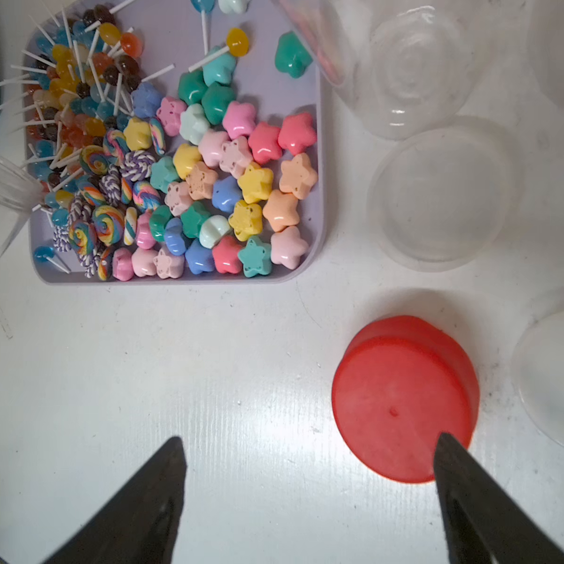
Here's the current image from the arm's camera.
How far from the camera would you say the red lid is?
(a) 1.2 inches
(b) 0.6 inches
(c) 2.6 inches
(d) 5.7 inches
(d) 5.7 inches
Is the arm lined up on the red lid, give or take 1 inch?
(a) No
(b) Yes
(a) No
